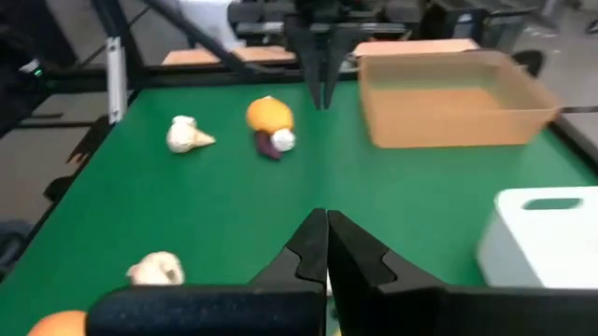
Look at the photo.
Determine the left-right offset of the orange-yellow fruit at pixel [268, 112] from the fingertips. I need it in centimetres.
Left by 6.0 centimeters

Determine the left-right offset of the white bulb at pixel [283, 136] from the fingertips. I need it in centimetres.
Left by 3.7 centimeters

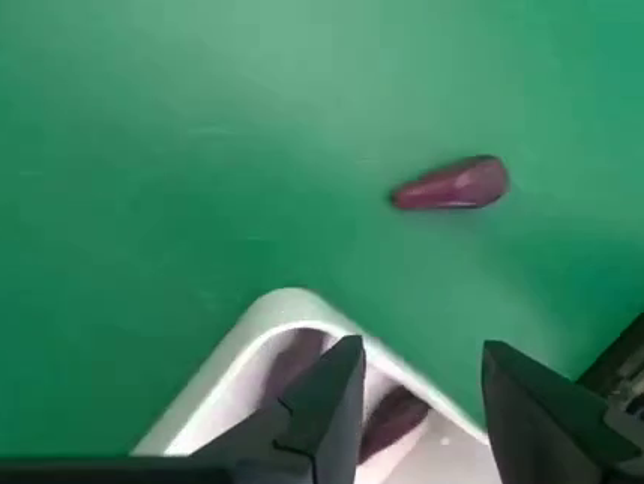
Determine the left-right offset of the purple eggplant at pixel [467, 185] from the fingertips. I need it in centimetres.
Right by 3.0 centimeters

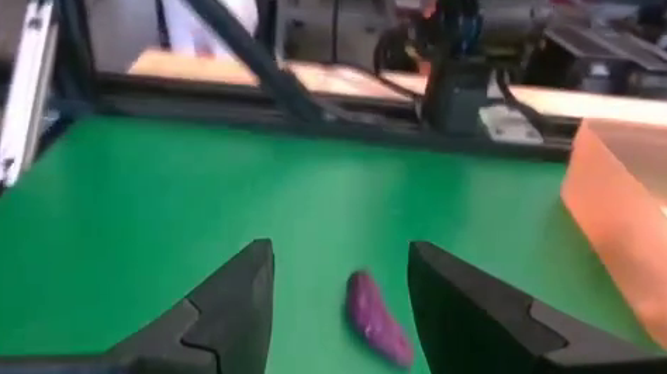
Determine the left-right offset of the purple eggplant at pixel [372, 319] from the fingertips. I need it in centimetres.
Right by 3.0 centimeters

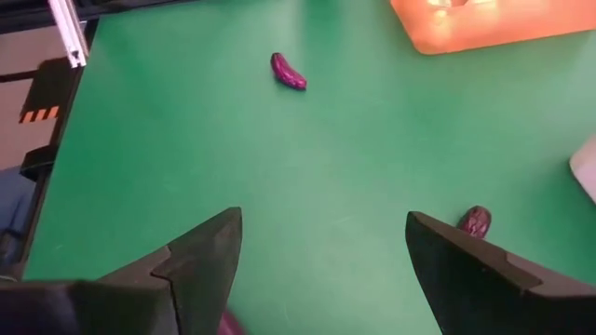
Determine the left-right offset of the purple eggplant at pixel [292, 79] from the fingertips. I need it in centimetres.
Left by 1.9 centimeters

